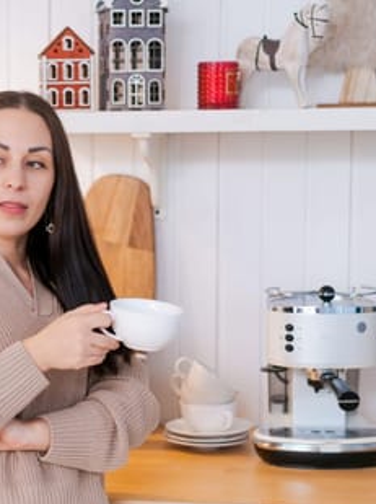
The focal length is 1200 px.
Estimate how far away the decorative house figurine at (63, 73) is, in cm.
243.6
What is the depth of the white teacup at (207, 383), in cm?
240.8
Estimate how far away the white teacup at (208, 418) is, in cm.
238.7
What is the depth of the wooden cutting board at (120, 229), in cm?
255.9
